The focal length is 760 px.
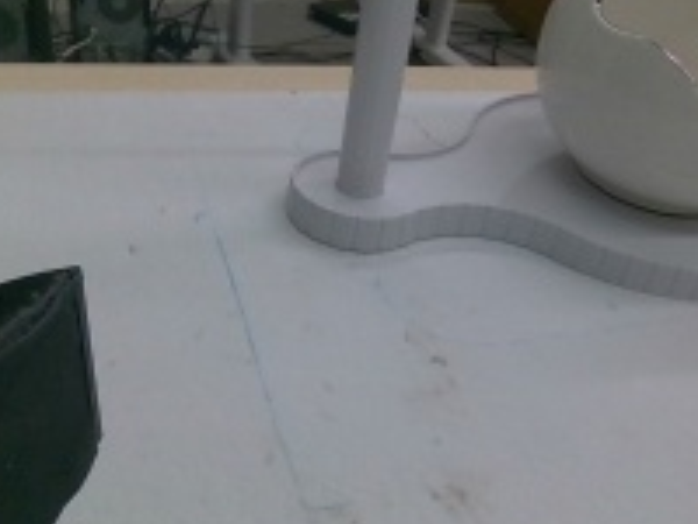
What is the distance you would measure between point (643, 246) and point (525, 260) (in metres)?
0.050

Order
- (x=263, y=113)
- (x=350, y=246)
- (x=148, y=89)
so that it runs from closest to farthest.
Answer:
(x=350, y=246)
(x=263, y=113)
(x=148, y=89)

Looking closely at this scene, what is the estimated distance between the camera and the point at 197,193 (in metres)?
0.325

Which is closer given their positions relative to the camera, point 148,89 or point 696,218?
point 696,218

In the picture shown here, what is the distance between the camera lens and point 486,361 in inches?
10.38

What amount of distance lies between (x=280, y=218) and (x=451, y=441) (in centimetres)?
12.8

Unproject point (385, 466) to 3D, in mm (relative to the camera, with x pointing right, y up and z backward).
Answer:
(11, -60, -222)

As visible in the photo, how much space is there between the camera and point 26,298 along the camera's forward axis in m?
0.082

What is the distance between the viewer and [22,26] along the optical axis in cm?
136.7

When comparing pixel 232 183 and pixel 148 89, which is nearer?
pixel 232 183

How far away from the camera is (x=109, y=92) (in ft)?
1.270

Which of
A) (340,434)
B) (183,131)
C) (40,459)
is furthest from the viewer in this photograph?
(183,131)

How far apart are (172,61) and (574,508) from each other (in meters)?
1.820

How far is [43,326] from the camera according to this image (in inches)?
3.10

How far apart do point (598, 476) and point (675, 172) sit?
0.136 meters

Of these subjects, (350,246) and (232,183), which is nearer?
(350,246)

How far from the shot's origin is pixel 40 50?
1471 millimetres

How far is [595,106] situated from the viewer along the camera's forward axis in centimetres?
30.4

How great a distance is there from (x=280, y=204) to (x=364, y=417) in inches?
4.74

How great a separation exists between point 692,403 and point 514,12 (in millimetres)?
2521

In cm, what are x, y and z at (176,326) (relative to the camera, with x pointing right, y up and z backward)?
(-5.8, -2.2, -25.9)

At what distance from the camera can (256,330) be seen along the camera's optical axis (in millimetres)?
263

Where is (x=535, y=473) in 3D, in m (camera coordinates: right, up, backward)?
(0.057, -0.064, -0.227)
